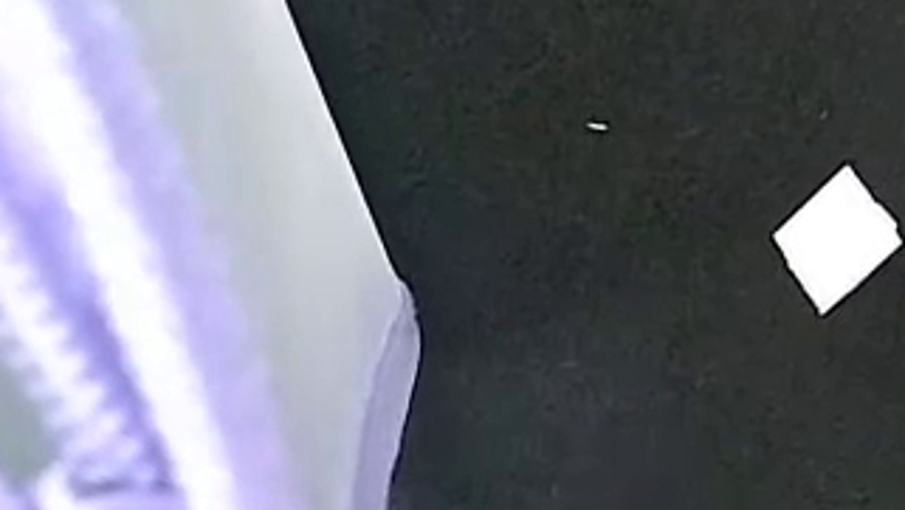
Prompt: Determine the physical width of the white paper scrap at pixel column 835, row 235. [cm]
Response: 2.5 cm, roughly.

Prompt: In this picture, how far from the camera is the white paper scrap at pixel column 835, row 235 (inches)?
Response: 11.0 in or so.

